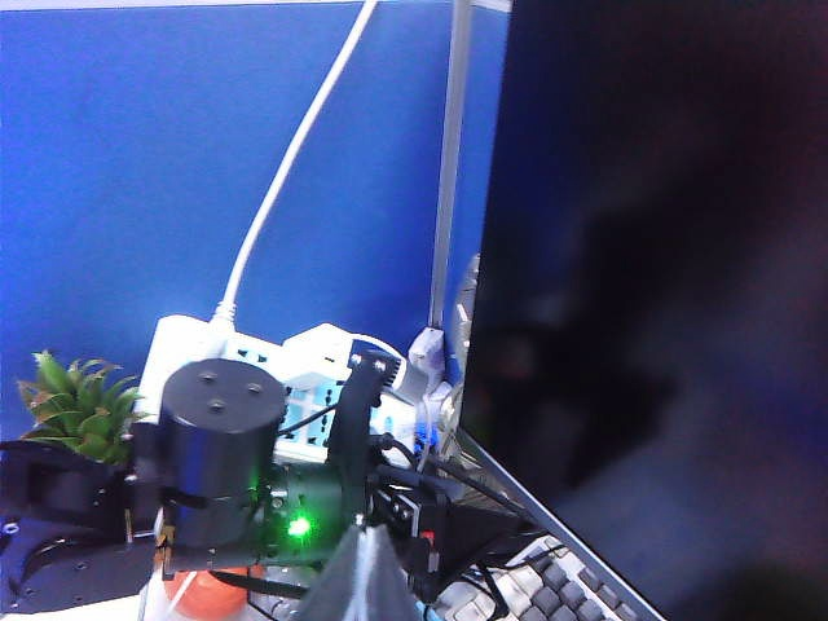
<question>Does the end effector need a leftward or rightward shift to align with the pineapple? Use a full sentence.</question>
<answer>To bring the tool in line with the pineapple, nudge it left.</answer>
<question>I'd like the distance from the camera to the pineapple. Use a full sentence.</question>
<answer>The estimated depth of the pineapple from the camera is 43.7 cm.</answer>
